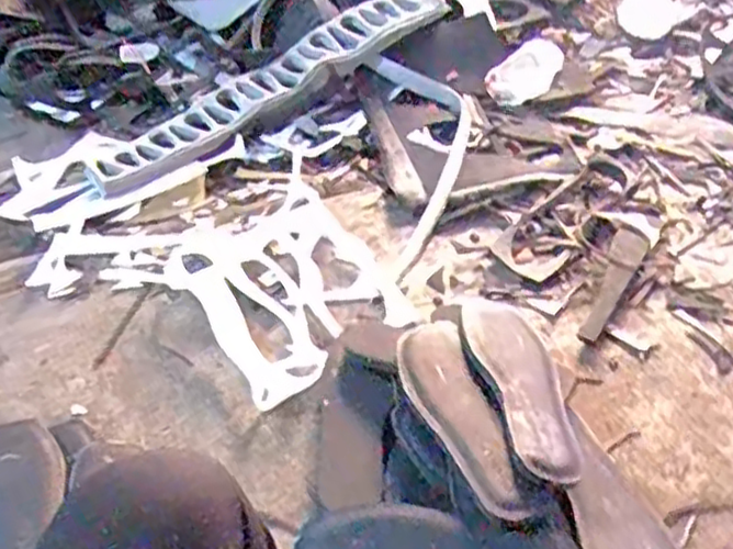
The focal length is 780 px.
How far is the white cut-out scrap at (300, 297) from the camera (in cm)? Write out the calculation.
Endpoints: (195, 236), (305, 390)
True size ≈ 24.0 cm
Apparent size = √((305 - 195)² + (390 - 236)²) = 189 px
Depth = focal length · true size / apparent size = 780 · 24.0 / 189 = 99.0 cm
